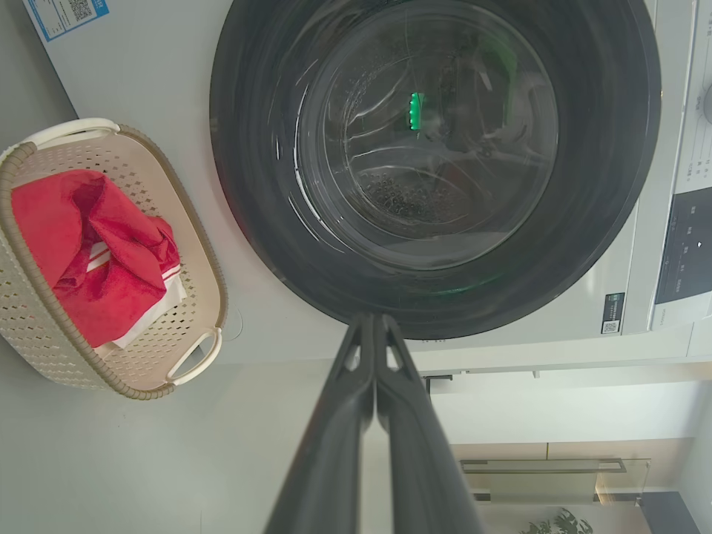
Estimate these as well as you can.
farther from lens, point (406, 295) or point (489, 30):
Point (406, 295).
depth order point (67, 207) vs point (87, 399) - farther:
Point (87, 399).
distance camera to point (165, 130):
17 inches.
